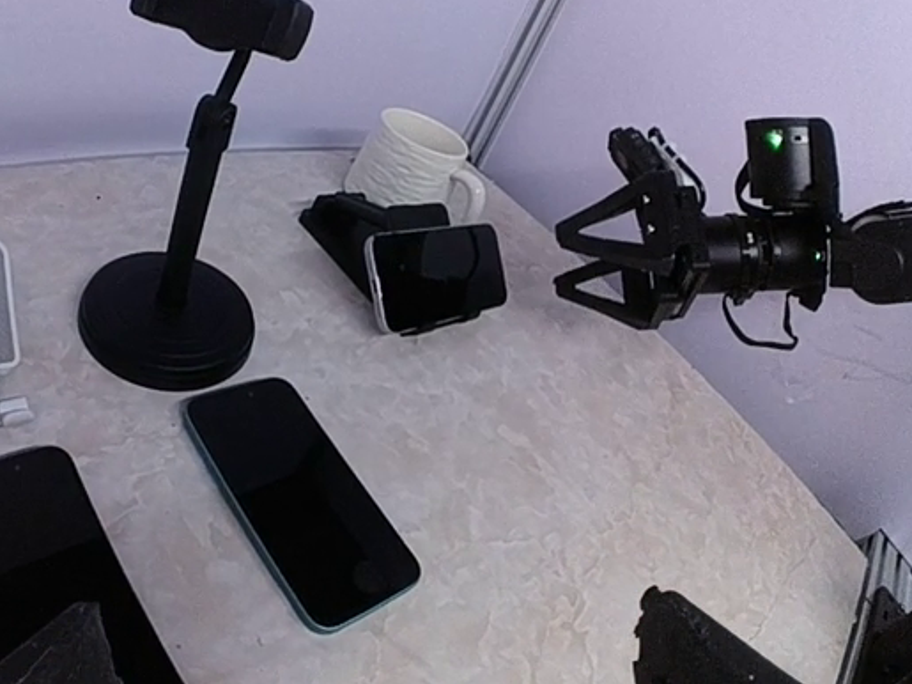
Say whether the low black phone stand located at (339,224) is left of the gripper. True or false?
True.
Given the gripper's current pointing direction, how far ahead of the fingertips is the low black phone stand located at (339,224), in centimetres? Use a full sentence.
In the pointing direction, the distance still to close between the jaws and the low black phone stand located at (339,224) is 44.0 cm.
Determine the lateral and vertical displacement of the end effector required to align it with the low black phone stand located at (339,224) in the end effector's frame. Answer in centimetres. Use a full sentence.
The in-plane displacement from the gripper axis to the low black phone stand located at (339,224) amounts to 2.2 cm to the left and 6.0 cm down.
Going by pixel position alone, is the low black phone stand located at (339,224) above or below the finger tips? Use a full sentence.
In the image, the low black phone stand located at (339,224) is above the finger tips.
